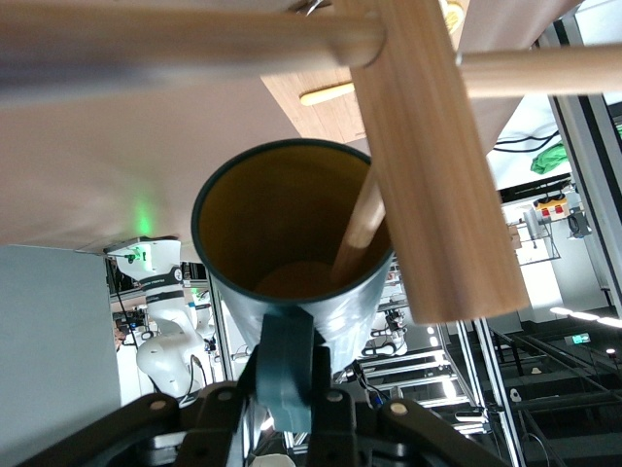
### Guess how far the thin peg near <362, 220> is from the lens. [inches] Reply in plain English.
The distance between the camera and the thin peg near <362, 220> comes out to 4.8in.

### Give me the range from the camera to the thick post near <437, 165>. [inches] Reply in plain English.
The thick post near <437, 165> has a depth from the camera of 3.0in.

### Report the depth value at the cup near <291, 253>. [inches] Reply in plain English.
The range from the camera to the cup near <291, 253> is 9.0in.

### Which object has the greater depth, the spot at pixel <87, 279> or the spot at pixel <137, 35>? Reply in plain English.
Of the spot at pixel <87, 279> and the spot at pixel <137, 35>, the more remote from the camera is the spot at pixel <87, 279>.

### What's the camera depth reading for the spot at pixel <206, 227> (inches)? Reply in plain English.
The distance between the camera and the spot at pixel <206, 227> comes out to 6.3in.

